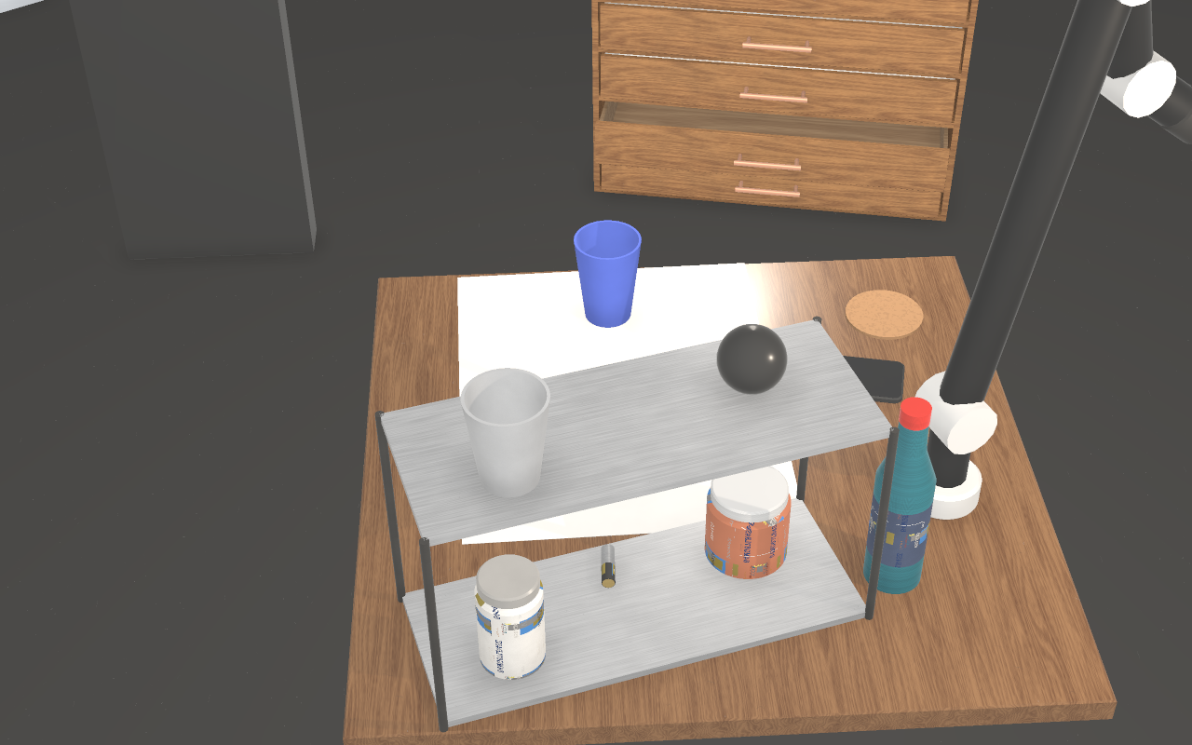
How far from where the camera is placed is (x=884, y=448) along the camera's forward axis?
1936 millimetres

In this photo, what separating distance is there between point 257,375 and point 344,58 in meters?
1.231

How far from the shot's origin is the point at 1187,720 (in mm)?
2633

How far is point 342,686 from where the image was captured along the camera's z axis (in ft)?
8.856

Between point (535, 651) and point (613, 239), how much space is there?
0.631 meters

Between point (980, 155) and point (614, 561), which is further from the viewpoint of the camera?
point (980, 155)

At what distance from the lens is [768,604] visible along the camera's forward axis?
1743 mm

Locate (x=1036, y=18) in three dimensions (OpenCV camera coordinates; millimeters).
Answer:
(1130, -908, 4361)

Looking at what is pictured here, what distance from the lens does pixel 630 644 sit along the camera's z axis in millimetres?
1704

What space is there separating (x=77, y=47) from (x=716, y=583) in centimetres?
308.5

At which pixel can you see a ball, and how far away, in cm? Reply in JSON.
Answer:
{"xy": [751, 358], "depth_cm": 157.2}

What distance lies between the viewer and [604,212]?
3.707 meters

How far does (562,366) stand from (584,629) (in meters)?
0.427

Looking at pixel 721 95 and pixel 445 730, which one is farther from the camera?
pixel 721 95

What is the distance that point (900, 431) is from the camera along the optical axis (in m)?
1.652

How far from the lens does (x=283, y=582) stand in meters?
2.874

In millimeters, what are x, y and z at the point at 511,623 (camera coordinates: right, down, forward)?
(-80, 238, 1611)

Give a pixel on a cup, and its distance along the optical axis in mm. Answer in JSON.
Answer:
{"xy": [607, 270], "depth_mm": 2040}

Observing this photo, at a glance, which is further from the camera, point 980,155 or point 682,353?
point 980,155
